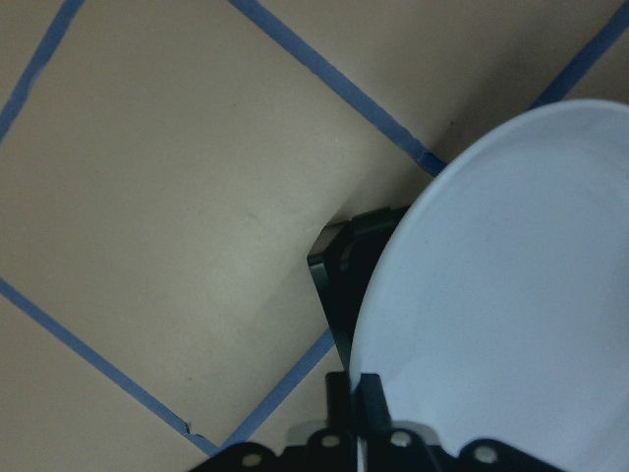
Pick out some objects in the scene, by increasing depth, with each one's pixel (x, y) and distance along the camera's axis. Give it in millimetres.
1. blue tape: [561, 86]; 238 mm
2. blue tape: [412, 145]; 252 mm
3. blue tape: [62, 20]; 258 mm
4. blue tape: [322, 345]; 284 mm

